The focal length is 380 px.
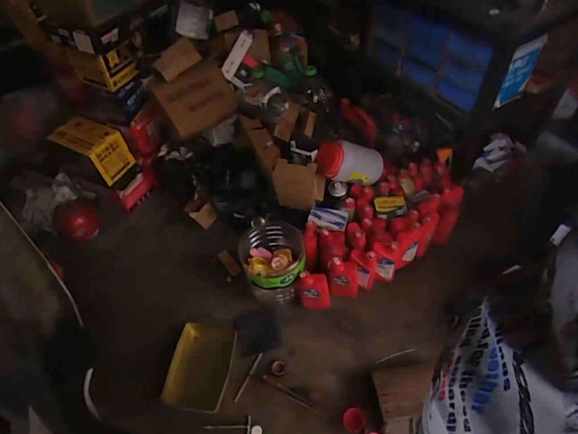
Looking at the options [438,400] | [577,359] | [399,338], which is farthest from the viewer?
[399,338]

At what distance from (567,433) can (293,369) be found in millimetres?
1363

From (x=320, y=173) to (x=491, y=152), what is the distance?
90.6cm

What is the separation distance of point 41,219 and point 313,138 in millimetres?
1530

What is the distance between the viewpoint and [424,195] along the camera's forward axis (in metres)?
1.92

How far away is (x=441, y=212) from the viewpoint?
1809 mm

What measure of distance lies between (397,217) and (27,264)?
1.50m

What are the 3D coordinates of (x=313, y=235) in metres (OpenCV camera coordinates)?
(0.110, 0.082, 1.692)

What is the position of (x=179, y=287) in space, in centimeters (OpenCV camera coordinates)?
(-62.3, 40.3, 214.9)

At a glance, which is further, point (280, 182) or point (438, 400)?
point (280, 182)

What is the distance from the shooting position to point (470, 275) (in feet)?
6.03

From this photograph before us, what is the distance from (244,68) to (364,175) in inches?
48.41

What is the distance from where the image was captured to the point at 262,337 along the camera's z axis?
157.4 centimetres

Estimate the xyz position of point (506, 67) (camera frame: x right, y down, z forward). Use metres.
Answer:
(0.868, -0.598, 1.510)

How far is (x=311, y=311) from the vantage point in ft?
5.56

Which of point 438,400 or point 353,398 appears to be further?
point 353,398

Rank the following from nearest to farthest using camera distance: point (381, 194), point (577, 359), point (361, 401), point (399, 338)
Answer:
point (577, 359) → point (361, 401) → point (399, 338) → point (381, 194)

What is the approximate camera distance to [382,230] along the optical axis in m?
1.71

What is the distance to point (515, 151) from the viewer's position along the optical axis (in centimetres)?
210.4

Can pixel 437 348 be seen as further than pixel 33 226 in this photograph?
No

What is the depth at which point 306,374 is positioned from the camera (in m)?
1.46

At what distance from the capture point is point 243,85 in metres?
2.42
